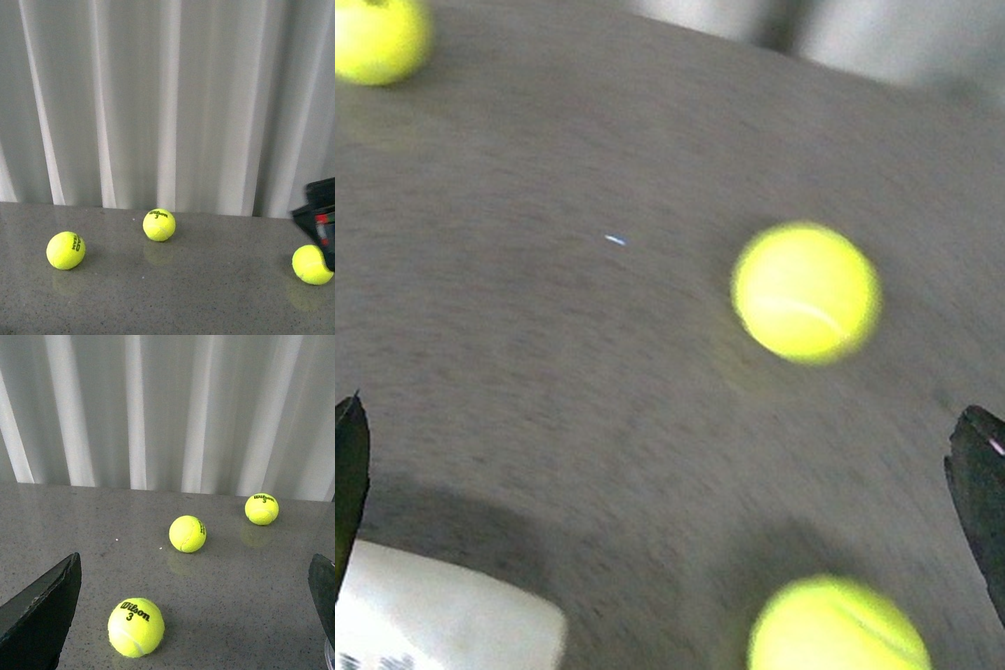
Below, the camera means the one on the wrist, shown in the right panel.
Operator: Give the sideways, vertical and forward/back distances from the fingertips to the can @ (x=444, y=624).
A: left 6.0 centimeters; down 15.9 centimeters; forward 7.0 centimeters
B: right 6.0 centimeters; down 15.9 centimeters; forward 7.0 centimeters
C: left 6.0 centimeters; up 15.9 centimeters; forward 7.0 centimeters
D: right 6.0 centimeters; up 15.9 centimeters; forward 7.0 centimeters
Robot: A
